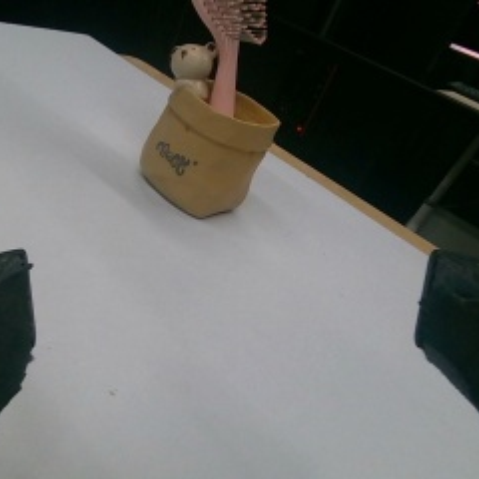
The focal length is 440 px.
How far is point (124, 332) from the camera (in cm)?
20.3
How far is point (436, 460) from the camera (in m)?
0.204
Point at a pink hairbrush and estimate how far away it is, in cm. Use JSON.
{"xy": [244, 24], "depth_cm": 28.0}
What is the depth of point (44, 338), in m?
0.186
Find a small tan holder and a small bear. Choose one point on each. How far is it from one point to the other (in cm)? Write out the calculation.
Small tan holder: at (206, 146), depth ~ 28.3 cm
Small bear: at (194, 56), depth ~ 27.9 cm
Gap in the image plane ~ 5.8 cm
Depth gap = 28.3 - 27.9 = 0.4 cm
Straight-line distance = sqrt(gap in the image plane**2 + depth gap**2) = sqrt(5.8**2 + 0.4**2) = 5.8 cm
